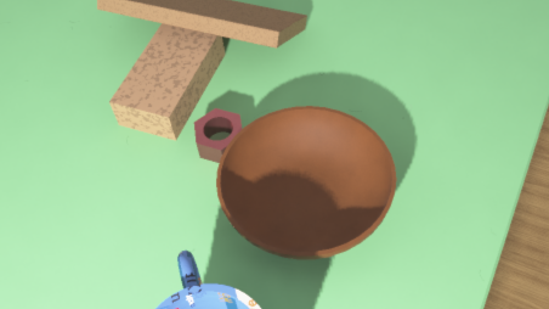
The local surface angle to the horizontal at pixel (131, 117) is 90°.
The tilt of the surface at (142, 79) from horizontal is 0°.
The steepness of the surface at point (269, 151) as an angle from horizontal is 41°.
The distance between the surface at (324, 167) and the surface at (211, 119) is 10 cm.
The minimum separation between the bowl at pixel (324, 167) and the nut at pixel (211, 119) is 1 cm.
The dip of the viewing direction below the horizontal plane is 54°.
